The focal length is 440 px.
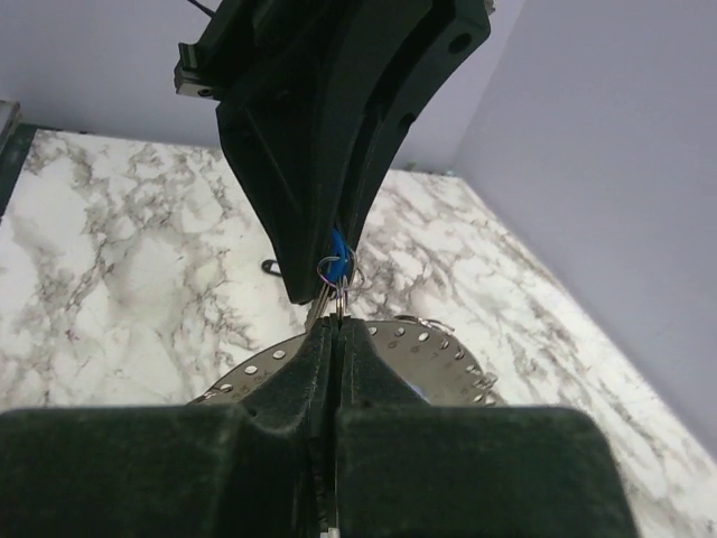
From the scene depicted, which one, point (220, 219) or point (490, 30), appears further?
point (220, 219)

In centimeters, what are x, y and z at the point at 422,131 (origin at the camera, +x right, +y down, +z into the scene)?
(11.9, -27.4, 85.6)

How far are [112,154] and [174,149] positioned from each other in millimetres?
84

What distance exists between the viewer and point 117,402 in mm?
336

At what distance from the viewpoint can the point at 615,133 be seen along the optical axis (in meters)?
0.605

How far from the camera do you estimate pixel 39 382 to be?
329 mm

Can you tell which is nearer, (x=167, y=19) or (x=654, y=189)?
(x=654, y=189)

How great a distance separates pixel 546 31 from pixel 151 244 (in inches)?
26.73

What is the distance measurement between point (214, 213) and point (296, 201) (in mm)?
419

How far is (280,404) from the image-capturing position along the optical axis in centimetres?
7.8

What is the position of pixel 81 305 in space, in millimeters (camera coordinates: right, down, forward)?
(-253, 30, 392)

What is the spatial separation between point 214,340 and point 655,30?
0.646m

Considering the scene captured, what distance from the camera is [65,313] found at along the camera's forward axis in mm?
381

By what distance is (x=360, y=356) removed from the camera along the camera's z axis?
0.104 metres

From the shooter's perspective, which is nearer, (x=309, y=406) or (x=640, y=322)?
(x=309, y=406)

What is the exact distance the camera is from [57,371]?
0.340 m

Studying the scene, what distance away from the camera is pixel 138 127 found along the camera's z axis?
2.205ft

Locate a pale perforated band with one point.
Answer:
(437, 349)
